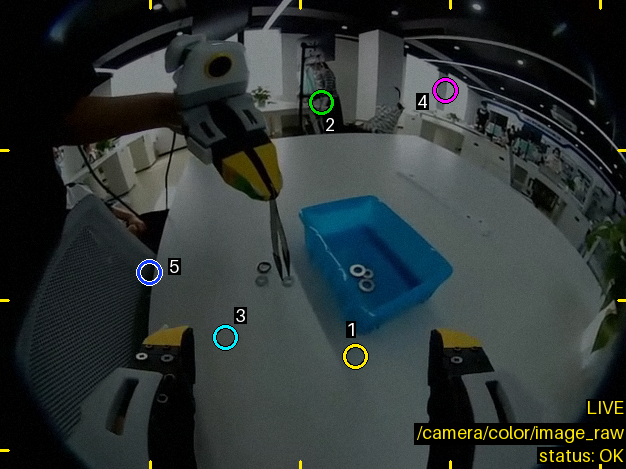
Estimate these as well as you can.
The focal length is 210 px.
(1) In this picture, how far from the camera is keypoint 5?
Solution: 0.246 m
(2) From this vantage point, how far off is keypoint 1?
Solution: 0.173 m
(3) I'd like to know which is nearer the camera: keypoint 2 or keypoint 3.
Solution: Keypoint 3
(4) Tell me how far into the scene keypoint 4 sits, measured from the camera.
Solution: 3.560 m
